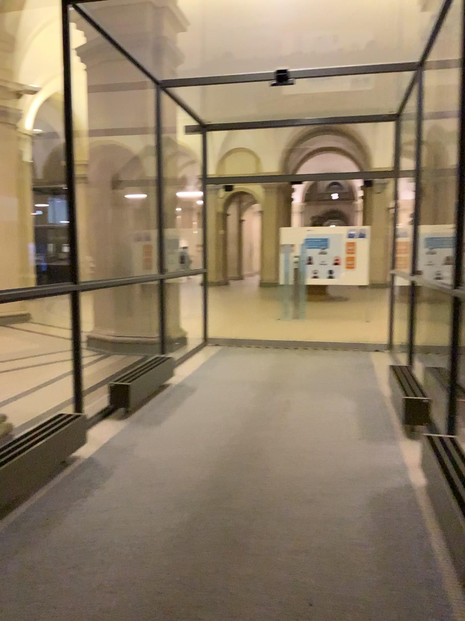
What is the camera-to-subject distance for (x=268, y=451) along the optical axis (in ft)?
11.8

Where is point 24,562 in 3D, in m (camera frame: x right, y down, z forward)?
(-0.92, 1.15, 2.30)

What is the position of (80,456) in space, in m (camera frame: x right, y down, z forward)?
(-1.03, 1.03, 3.50)

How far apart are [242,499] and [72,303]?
190cm

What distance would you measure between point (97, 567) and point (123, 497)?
2.13 ft

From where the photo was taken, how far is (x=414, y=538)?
2.49 metres

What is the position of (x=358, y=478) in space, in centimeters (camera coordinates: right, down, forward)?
(78, 106, 316)

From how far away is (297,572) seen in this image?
2.23 metres

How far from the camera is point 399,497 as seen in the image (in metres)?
2.90

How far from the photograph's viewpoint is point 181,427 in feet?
13.5

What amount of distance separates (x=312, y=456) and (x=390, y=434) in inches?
28.7

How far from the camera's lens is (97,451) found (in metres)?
3.58

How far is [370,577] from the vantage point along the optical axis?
7.23 ft

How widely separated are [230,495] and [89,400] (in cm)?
213

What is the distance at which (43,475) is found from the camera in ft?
9.99

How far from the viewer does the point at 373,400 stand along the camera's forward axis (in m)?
4.68
